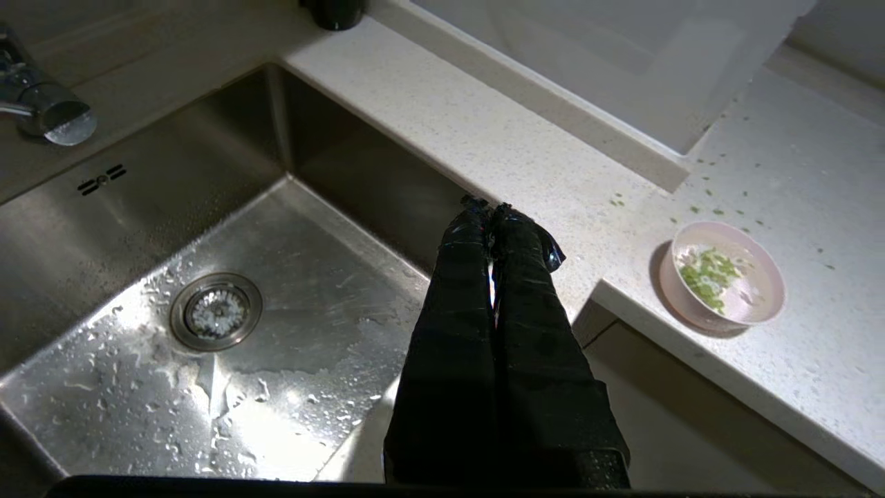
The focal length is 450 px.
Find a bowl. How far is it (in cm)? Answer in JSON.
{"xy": [751, 298], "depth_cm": 45.4}
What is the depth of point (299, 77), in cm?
58.0
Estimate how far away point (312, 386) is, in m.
0.577
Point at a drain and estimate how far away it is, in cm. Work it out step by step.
Pixel: (216, 306)
Edge pixels: (171, 312), (261, 312)
Size in the image = 261 − 171 = 90 px
True size ≈ 11.3 cm
Depth = focal length × true size / size in the image = 450 × 11.3 / 90 = 56.5 cm
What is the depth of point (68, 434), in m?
0.498
